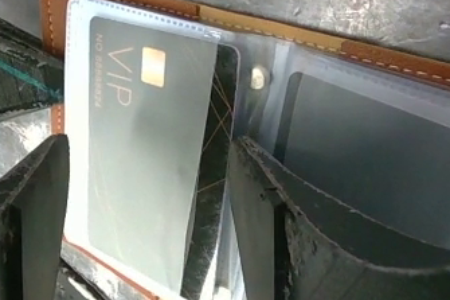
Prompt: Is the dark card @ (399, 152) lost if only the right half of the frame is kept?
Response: No

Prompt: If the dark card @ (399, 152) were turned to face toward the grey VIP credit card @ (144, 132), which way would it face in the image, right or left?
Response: Left

